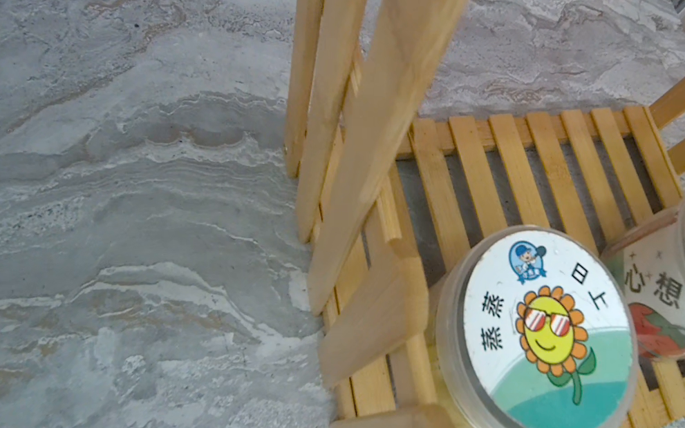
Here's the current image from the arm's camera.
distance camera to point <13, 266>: 25.6cm
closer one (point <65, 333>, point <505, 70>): Point <65, 333>
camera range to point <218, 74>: 31.0cm
